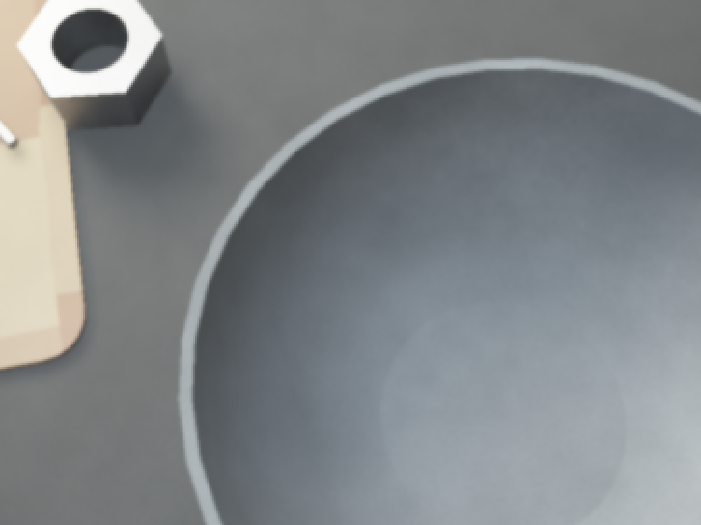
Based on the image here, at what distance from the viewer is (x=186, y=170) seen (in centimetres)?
29.0

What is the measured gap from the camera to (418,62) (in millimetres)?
307

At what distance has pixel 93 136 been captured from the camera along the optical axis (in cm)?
29.4

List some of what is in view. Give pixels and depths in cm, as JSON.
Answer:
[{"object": "bowl", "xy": [545, 396], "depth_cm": 26.1}, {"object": "nut", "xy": [84, 33], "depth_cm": 29.6}]

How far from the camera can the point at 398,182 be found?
0.847 feet

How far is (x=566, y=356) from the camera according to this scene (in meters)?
0.266

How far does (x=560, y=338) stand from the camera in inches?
10.53
